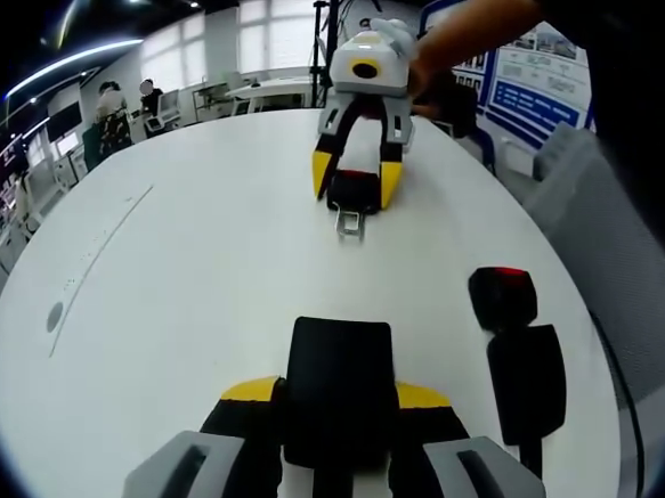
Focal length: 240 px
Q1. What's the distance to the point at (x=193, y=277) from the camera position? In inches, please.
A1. 6.9 inches

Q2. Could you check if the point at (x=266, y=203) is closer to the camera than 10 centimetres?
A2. No

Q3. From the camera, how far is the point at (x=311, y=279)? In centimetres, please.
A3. 17.4 centimetres

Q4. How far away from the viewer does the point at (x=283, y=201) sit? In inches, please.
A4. 9.9 inches

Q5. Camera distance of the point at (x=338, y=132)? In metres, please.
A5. 0.236 metres

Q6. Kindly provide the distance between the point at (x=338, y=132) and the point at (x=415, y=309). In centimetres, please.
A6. 19.0 centimetres

